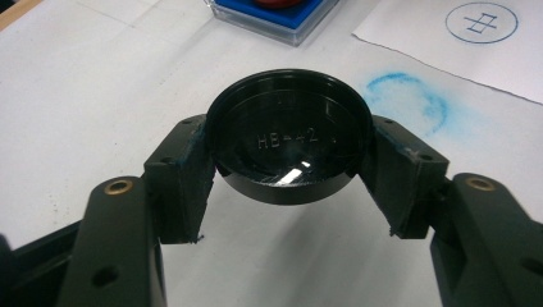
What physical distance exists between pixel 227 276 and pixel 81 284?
0.309 feet

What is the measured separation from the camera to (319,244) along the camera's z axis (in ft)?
0.435

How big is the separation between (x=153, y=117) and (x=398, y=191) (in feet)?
0.549

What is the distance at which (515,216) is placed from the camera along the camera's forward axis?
0.062 m

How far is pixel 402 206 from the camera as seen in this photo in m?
0.082

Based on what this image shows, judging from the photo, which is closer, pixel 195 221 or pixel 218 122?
pixel 195 221

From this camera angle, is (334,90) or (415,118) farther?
(415,118)

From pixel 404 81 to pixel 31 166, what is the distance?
255 mm

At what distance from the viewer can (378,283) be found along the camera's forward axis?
12.1cm

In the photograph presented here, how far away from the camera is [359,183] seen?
144 millimetres

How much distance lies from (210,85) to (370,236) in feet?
0.469

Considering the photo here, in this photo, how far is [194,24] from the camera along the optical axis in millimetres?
238

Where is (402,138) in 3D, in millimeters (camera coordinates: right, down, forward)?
(42, -5, 88)

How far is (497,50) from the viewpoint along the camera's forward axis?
0.167m

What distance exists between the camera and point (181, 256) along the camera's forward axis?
14.2 centimetres

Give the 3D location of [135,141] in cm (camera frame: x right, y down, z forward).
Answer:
(-9.1, -0.8, 18.5)

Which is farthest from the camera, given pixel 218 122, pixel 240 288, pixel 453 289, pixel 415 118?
pixel 415 118

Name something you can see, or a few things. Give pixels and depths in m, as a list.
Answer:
- black cap (290, 143): 0.108 m
